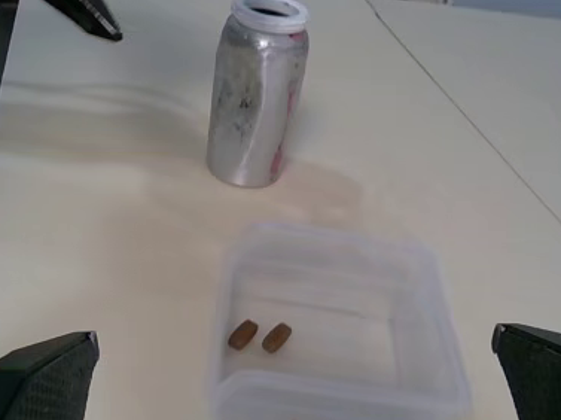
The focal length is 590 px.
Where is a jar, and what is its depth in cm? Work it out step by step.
Pixel: (256, 93)
Endpoints: (214, 82), (297, 96)
Size in pixels = sqrt((297 - 214)^2 + (96 - 82)^2) = 84 px
Physical size ≈ 5.6 cm
Depth = focal length * physical size / size in pixels = 590 * 5.6 / 84 = 39.3 cm
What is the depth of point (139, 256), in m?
0.343
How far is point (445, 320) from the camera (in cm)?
32.3
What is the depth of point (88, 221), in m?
0.360
